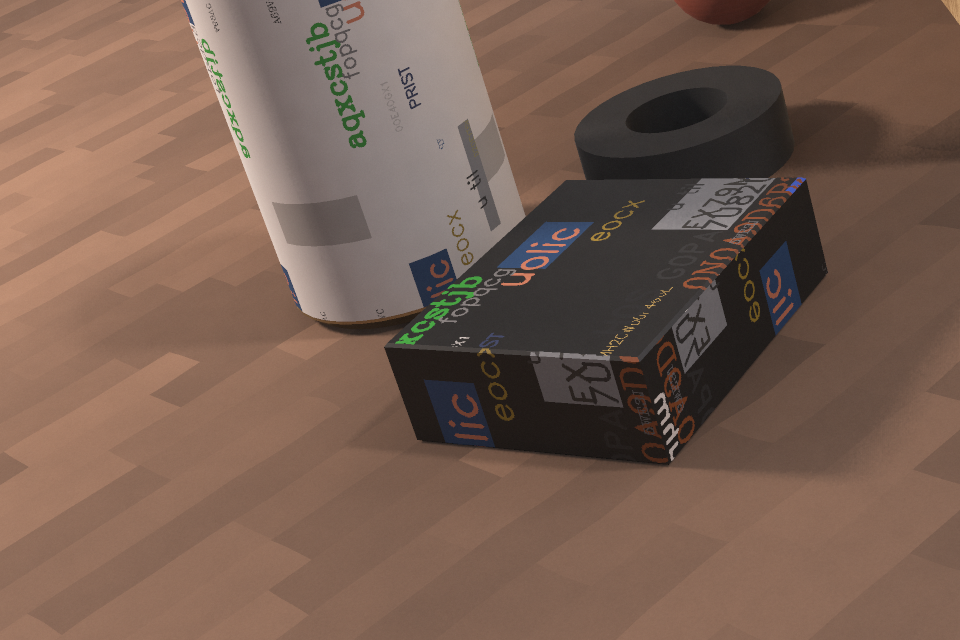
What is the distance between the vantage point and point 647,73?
655 millimetres

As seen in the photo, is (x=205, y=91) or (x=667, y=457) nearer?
(x=667, y=457)

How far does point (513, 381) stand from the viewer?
0.435 m

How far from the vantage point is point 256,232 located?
0.629 meters

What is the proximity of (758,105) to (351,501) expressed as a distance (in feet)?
0.604

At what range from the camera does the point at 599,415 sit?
1.395 ft

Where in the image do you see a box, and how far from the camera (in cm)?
[611,317], 43.1 cm

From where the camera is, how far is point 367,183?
507mm

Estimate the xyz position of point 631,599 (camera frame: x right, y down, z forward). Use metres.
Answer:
(0.031, 0.058, 0.381)

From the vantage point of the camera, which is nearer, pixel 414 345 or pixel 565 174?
pixel 414 345

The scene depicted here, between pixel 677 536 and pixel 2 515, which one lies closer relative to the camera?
pixel 677 536

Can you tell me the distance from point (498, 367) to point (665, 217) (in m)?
0.067

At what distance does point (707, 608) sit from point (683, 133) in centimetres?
20.8

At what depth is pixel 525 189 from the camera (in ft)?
1.946

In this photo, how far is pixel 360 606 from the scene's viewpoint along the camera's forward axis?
0.408 meters

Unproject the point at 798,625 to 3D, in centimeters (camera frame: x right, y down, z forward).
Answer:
(6.2, 5.9, 35.8)

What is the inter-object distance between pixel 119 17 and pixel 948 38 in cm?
49.9

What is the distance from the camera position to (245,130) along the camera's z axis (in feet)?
1.686
